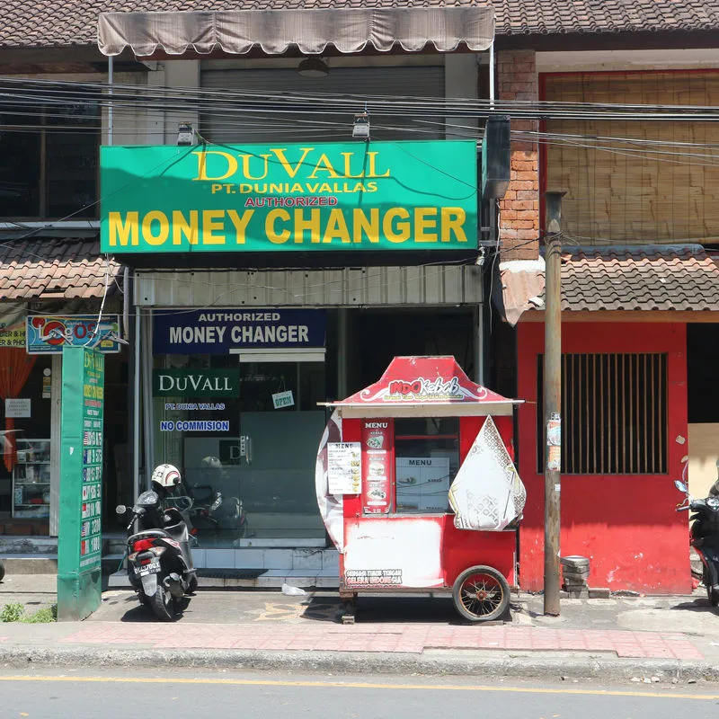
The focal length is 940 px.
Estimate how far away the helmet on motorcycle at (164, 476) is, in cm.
1003.1
